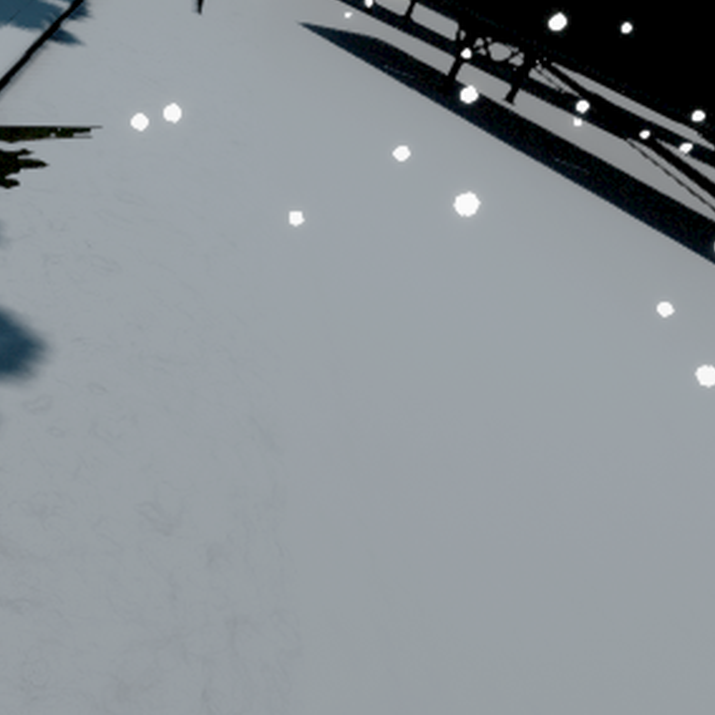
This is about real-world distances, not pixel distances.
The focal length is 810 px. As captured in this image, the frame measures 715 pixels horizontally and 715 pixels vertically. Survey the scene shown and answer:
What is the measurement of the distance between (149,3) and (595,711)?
1095 cm

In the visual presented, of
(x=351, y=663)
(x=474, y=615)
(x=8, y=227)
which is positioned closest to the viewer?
(x=351, y=663)

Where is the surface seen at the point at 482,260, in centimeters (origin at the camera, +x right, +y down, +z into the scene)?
(114, -95, 811)

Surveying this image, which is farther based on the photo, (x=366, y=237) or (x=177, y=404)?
(x=366, y=237)

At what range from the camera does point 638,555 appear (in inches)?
195

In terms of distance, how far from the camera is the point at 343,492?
4223mm

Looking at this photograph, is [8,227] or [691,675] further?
[8,227]

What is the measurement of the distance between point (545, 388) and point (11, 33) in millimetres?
5782

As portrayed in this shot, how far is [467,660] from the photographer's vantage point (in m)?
3.67

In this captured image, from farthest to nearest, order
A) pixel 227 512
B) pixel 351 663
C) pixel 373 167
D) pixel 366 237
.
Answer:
pixel 373 167 > pixel 366 237 > pixel 227 512 > pixel 351 663

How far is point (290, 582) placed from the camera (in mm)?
3531

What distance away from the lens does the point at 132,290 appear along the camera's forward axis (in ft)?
15.4

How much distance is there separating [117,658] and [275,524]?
1.14 metres

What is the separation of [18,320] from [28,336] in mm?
128

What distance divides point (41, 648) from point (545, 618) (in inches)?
97.1

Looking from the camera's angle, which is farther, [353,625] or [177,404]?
[177,404]

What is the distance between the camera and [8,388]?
3.52 metres

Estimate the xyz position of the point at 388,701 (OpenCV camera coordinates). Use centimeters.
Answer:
(10, 134, 328)

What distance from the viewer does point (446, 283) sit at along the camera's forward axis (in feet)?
23.7

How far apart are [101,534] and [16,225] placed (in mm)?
2481

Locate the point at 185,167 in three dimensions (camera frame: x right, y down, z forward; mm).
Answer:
(-1494, -1639, 6712)

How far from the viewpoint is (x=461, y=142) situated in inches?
478

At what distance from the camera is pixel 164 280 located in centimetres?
498
